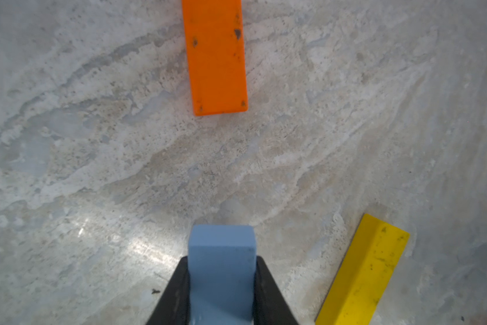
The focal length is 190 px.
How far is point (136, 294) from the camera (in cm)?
12.1
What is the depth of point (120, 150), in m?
0.11
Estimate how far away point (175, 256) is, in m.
0.12
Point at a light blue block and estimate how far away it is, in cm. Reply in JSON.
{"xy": [221, 266], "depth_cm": 8.2}
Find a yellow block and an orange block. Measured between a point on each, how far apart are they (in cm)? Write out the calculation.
Yellow block: at (365, 273), depth ~ 13.5 cm
Orange block: at (215, 46), depth ~ 9.6 cm
Gap across the image ~ 16.3 cm
Depth gap = 13.5 - 9.6 = 3.9 cm
Total distance = sqrt(gap across the image**2 + depth gap**2) = sqrt(16.3**2 + 3.9**2) = 16.8 cm
